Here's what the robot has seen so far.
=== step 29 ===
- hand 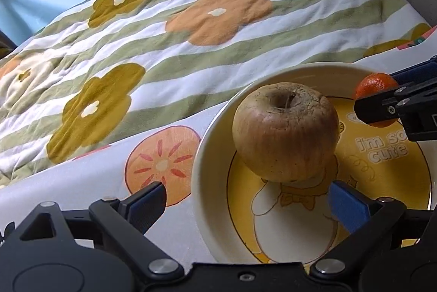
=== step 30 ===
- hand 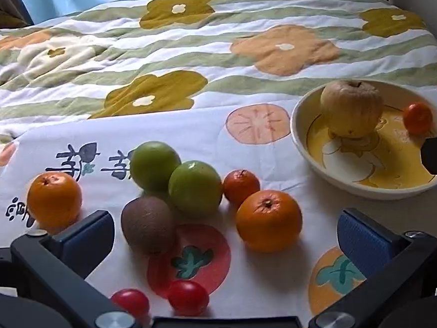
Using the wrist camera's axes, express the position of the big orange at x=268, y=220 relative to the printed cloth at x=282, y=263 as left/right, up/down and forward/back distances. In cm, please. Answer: left: 1.4, up: 4.2, back: 0.8
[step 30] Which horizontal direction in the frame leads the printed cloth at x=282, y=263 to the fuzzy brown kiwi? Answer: left
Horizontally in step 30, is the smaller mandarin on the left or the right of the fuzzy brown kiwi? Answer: right
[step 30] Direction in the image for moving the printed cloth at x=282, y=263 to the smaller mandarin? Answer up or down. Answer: up
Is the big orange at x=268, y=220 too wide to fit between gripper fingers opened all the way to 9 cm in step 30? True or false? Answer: false
